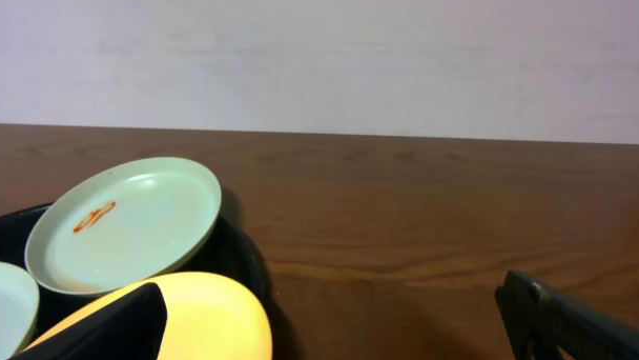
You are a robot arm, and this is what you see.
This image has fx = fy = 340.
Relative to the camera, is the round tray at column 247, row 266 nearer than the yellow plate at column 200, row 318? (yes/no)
no

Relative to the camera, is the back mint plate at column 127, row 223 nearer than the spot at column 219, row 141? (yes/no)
yes

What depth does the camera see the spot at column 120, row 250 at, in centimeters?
33.4 cm

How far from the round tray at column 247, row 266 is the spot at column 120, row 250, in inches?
5.2 in

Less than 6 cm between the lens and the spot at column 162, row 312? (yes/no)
no

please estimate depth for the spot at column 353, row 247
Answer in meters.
0.360 m

